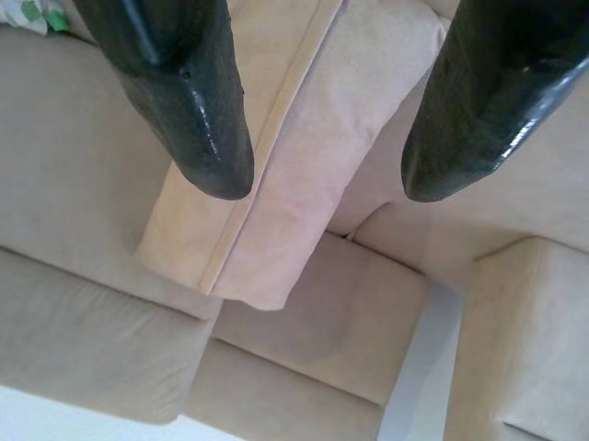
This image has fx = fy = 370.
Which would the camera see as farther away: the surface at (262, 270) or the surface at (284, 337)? surface at (284, 337)
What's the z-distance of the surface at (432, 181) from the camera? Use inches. 3.5
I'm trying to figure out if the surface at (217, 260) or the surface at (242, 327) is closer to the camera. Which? surface at (217, 260)
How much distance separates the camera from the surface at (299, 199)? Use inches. 20.7
